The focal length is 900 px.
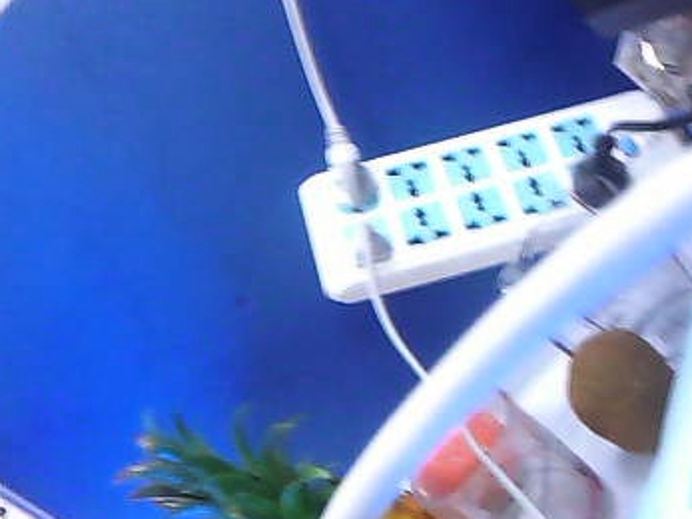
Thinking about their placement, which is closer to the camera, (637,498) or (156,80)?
(637,498)

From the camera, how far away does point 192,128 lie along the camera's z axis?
660mm

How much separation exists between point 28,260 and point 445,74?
335mm

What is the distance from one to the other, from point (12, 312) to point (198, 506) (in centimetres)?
23.0

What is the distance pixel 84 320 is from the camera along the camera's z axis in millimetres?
648

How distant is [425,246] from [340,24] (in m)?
0.19

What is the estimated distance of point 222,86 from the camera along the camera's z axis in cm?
66.3

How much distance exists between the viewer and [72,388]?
649 millimetres

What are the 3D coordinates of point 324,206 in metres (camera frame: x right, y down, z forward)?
(-0.016, -0.038, 0.649)

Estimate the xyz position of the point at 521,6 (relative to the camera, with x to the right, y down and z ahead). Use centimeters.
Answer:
(14.1, -20.2, 72.2)

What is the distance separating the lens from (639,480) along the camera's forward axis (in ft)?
1.62

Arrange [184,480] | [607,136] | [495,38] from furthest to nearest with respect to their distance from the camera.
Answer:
[495,38] → [607,136] → [184,480]

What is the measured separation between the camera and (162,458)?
1.601 ft

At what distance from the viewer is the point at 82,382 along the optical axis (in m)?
0.65

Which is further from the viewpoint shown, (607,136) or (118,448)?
(118,448)

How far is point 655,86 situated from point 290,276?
0.967ft

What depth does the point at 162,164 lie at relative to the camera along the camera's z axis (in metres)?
0.66

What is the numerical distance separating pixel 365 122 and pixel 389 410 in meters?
0.23

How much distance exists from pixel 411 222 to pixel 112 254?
21.1cm

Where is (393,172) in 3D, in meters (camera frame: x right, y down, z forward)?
(0.035, -0.063, 0.653)

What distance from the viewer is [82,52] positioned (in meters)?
0.64

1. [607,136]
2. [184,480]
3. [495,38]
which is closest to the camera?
[184,480]

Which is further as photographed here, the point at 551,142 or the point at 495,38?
the point at 495,38
